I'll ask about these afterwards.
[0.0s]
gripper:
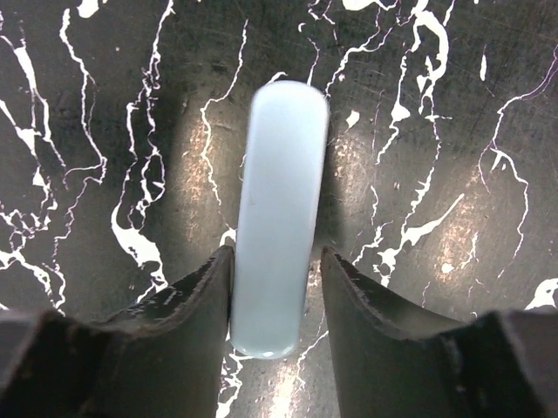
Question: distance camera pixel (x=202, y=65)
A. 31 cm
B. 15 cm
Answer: B

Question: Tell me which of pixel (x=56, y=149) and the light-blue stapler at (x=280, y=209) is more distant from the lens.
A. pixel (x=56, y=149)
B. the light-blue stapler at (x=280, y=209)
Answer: A

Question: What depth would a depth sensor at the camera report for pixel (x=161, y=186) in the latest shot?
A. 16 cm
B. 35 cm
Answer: A

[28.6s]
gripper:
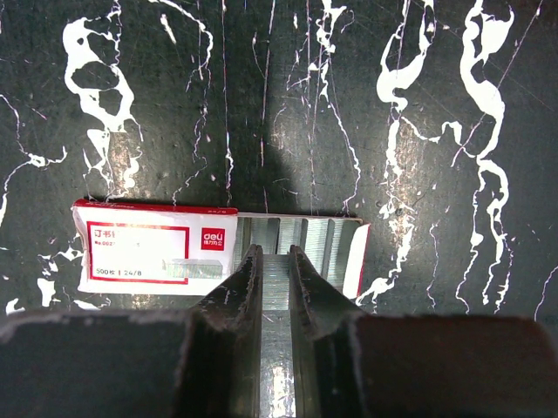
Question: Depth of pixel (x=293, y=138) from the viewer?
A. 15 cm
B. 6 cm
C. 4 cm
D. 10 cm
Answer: A

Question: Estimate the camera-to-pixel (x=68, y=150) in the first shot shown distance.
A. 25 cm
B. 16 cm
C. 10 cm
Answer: B

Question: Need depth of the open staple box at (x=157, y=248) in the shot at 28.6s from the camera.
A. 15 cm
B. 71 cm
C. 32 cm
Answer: A

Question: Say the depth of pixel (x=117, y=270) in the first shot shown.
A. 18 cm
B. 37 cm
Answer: A

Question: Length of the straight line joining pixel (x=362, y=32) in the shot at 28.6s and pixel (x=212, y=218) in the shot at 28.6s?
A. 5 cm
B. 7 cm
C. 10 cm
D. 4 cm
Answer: C

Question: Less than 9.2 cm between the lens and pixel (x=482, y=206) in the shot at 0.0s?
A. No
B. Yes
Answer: A

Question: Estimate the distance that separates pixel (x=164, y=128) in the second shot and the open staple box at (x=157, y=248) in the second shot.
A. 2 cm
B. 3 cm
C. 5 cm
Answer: C

